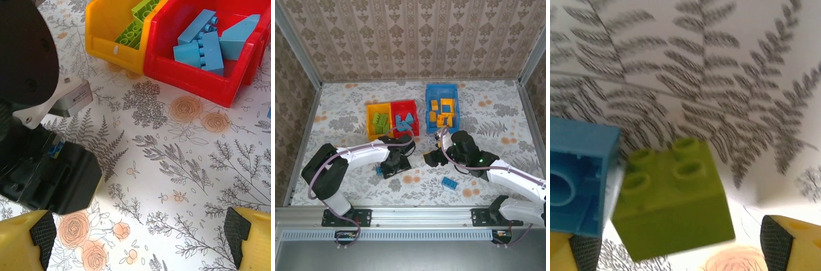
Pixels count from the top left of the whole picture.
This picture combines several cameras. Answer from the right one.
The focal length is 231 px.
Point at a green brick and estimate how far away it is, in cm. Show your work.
Location: (671, 198)
Edge pixels: (614, 211), (722, 185)
Size in pixels = sqrt((722 - 614)**2 + (211 - 185)**2) = 111 px
Physical size ~ 3.0 cm
Distance = focal length * physical size / size in pixels = 231 * 3.0 / 111 = 6.2 cm
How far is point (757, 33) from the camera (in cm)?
7.2
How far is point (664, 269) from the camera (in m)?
0.118
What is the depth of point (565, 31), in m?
0.069
